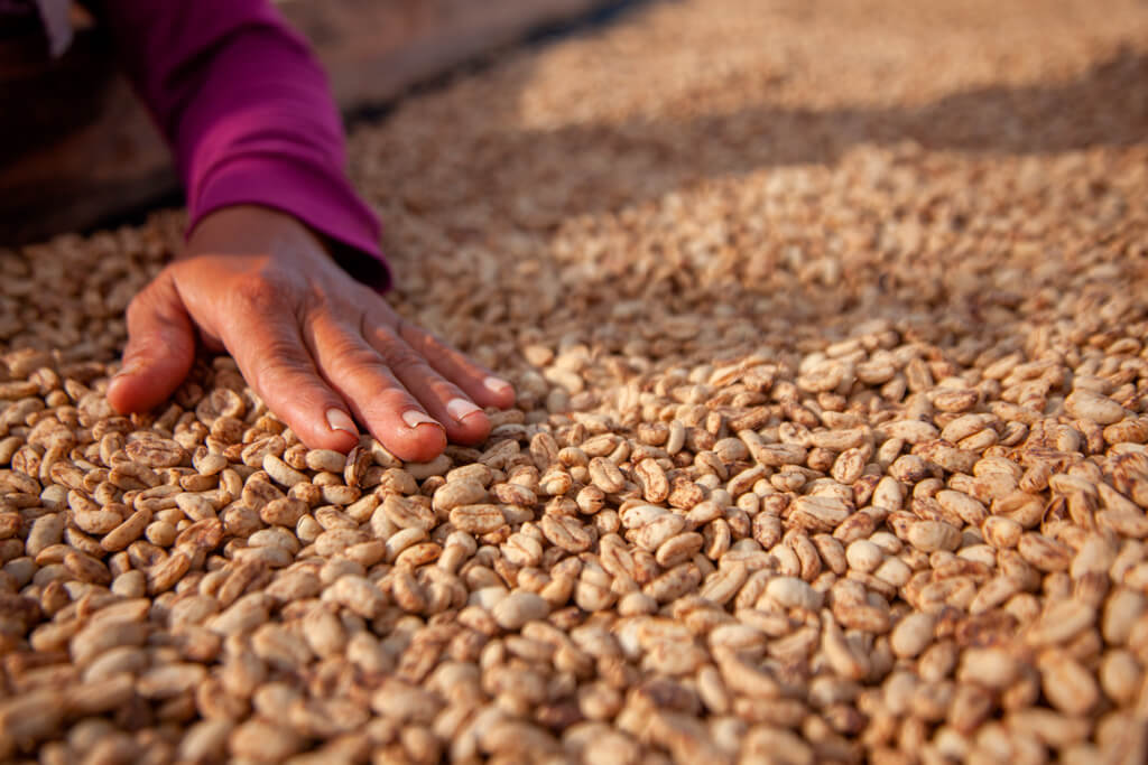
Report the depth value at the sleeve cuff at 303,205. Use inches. About 14.0 in.
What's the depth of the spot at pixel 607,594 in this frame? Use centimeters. Estimated at 23.7 cm.
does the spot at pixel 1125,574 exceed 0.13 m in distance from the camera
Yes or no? Yes
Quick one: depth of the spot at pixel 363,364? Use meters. 0.286 m or so.
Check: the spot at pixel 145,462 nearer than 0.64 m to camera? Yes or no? Yes
